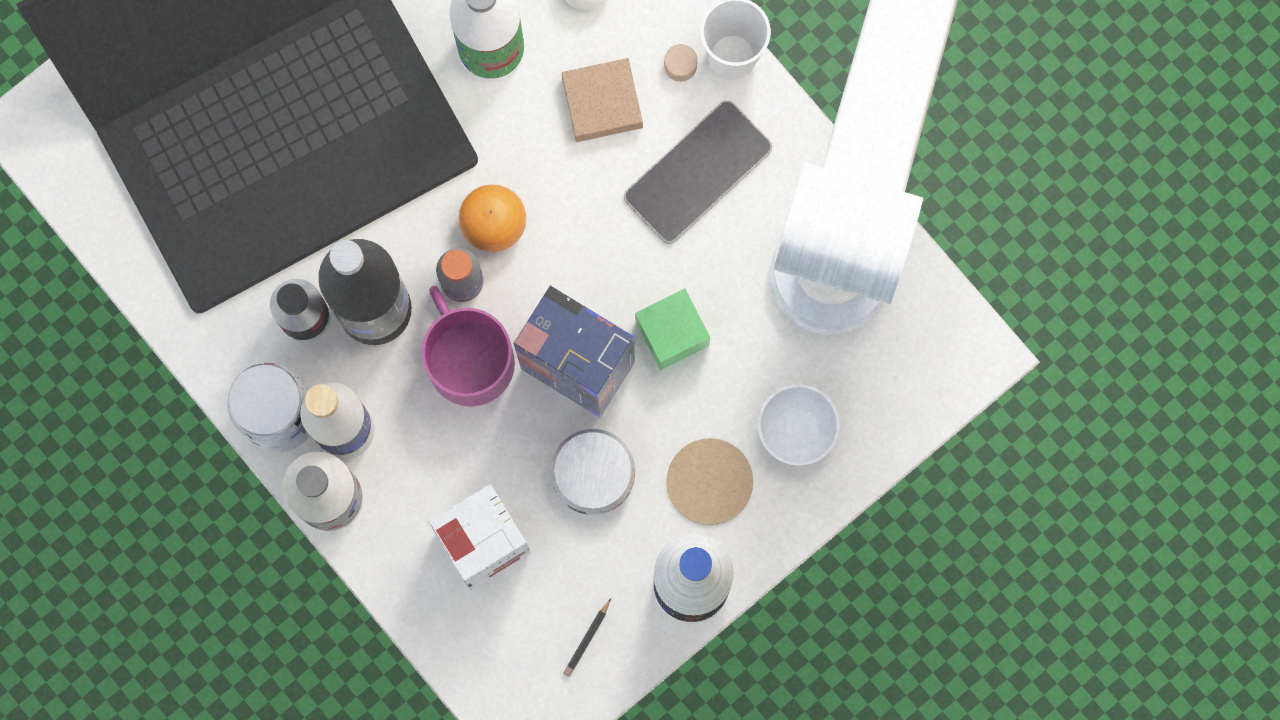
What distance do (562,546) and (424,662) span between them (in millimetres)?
182

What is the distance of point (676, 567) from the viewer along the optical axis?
280.6 cm

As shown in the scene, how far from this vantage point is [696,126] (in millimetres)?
3099

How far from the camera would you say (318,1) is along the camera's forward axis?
10.178ft

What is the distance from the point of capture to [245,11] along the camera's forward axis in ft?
10.060

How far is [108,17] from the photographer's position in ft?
9.804

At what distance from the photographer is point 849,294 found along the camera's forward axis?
3006 millimetres

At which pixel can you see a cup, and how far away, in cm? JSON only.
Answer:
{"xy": [734, 37], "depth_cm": 311.7}

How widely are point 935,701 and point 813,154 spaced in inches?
39.42

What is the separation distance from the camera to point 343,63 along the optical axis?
3.105 m

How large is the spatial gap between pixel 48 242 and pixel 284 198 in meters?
0.937

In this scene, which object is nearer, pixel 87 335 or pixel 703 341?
pixel 703 341

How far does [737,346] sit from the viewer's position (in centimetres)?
307.4

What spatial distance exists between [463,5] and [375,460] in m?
0.475

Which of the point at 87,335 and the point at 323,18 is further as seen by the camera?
the point at 87,335

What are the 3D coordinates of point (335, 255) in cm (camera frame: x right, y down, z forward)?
(-28.3, -9.7, 278.3)

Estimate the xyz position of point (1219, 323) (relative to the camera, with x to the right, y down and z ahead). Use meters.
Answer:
(0.756, -0.048, 3.909)

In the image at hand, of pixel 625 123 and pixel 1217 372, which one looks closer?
pixel 625 123
